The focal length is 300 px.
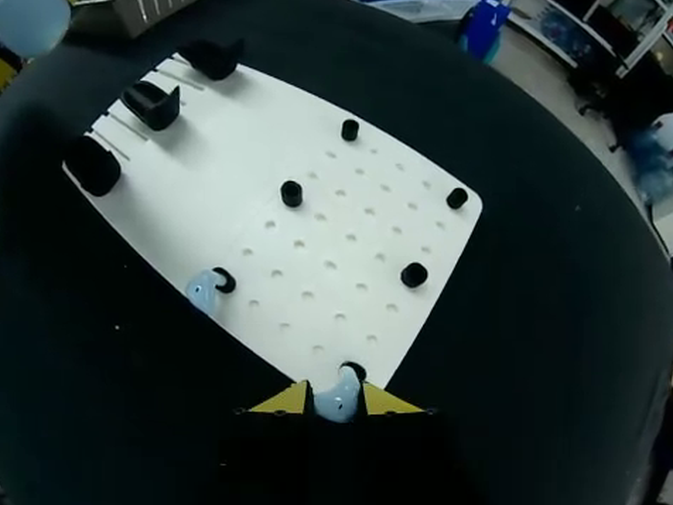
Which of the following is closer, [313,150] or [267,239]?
[267,239]

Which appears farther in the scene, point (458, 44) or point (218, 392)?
point (458, 44)

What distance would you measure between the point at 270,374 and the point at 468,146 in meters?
0.213

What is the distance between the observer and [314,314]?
15.1 centimetres

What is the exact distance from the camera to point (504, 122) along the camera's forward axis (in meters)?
0.228

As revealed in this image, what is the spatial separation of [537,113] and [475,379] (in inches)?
11.08

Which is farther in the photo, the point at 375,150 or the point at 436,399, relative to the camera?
the point at 375,150

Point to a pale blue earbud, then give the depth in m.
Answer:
(334, 409), 0.117 m

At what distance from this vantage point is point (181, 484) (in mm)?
118

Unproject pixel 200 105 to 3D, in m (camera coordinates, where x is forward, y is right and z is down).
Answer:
(0.188, -0.102, -0.112)

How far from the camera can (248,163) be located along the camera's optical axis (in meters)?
0.175

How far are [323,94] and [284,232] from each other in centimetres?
12.4

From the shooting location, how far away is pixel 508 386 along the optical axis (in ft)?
0.505

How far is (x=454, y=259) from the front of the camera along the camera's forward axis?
0.552 feet

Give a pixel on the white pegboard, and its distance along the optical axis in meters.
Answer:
[248,129], 0.184 meters

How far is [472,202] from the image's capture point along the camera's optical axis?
0.597ft

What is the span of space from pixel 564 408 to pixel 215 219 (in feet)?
0.904

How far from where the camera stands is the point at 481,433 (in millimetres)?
143

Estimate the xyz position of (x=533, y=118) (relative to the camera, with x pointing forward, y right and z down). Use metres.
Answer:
(0.240, 0.205, -0.145)
